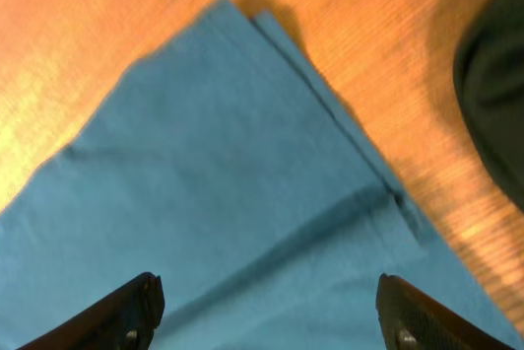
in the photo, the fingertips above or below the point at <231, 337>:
Above.
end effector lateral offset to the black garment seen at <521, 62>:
13 cm right.
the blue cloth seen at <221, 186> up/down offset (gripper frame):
5 cm down.
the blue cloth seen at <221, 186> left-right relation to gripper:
Left.
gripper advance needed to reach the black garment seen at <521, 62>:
10 cm.
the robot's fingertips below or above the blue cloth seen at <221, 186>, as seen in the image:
Below.
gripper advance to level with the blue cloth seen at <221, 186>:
15 cm.
